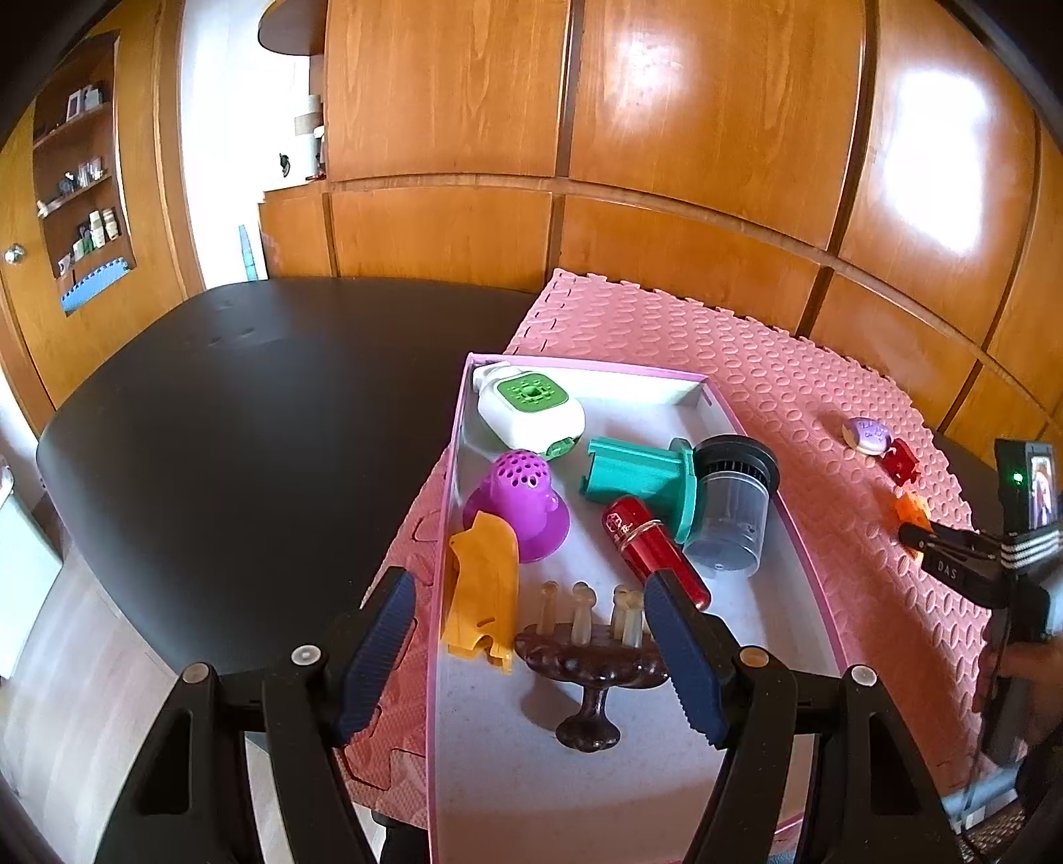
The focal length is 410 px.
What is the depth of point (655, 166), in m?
0.395
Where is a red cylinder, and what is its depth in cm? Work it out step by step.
Position in the image: (640, 538)
Opposite edges: (635, 574), (675, 544)
Size in pixels = √((675 - 635)² + (574 - 544)²) = 50 px
Real size ≈ 2.4 cm
Distance = focal length · real size / size in pixels = 410 · 2.4 / 50 = 19.7 cm
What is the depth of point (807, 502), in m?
0.257
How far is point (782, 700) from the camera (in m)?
0.057
